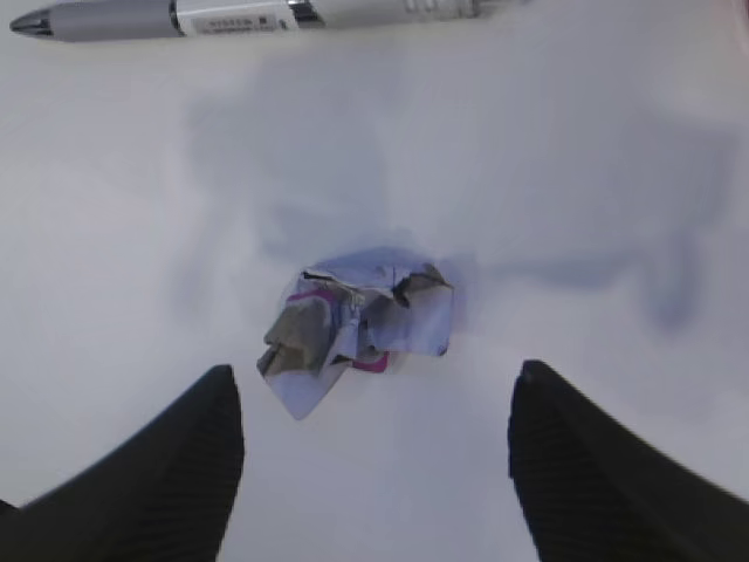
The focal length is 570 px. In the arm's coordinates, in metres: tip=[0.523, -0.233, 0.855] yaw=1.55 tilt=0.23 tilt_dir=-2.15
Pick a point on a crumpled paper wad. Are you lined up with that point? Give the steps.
Crumpled paper wad: at (352, 329)
Spot straight below the gripper: (396, 307)
Gap right in the picture ≈ -0.011 m
Gap up in the picture ≈ -0.005 m
Picture right, in the arm's axes = (cos(yaw), sin(yaw)) = (cos(1.55), sin(1.55)) = (0.021, 1.000)
Picture up, in the arm's axes = (-sin(yaw), cos(yaw)) = (-1.000, 0.021)
Move = gap right · picture right + gap up · picture up = -0.011 · (0.021, 1.000) + (-0.005) · (-1.000, 0.021) = (0.005, -0.011) m
Target = tip + move = (0.523, -0.233) + (0.005, -0.011) = (0.528, -0.244) m
Length of the move = √(0.005² + (-0.011)²) = 0.012 m
Lined up (within 0.02 m)? 0.012 < 0.02, so yes
